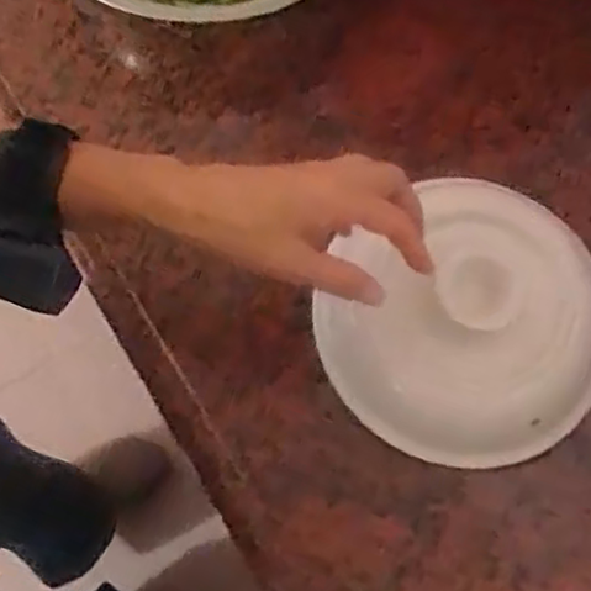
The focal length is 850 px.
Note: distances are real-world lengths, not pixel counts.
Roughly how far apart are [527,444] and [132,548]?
0.881m

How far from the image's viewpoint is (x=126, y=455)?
52.22 inches

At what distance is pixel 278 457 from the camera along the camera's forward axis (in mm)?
556

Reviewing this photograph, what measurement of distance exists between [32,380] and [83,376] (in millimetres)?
76

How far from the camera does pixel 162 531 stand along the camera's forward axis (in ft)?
4.249

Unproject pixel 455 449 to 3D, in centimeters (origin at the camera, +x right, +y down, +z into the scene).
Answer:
(10.1, 9.6, 54.4)

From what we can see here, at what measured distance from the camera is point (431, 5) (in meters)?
0.672

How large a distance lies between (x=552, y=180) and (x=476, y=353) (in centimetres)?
18.4

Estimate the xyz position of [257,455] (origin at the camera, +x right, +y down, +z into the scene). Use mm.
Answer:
(-25, 102, 555)

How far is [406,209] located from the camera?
473 mm

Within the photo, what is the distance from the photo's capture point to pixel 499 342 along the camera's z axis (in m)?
0.515

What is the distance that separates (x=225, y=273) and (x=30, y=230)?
7.35 inches

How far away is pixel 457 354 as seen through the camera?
0.523 m

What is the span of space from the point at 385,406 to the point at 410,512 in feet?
0.224

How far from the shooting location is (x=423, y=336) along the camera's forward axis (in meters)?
0.527

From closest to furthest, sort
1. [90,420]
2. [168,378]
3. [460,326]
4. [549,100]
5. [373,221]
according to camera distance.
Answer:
[373,221] < [460,326] < [168,378] < [549,100] < [90,420]

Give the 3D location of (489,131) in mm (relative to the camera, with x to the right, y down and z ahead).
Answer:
(149, -126, 647)

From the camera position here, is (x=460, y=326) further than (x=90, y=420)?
No

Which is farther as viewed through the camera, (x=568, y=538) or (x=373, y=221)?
(x=568, y=538)

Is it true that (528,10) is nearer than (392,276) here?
No

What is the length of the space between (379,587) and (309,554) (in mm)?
47

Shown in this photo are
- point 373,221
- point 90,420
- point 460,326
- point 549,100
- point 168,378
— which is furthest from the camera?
point 90,420

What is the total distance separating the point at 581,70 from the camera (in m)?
0.655
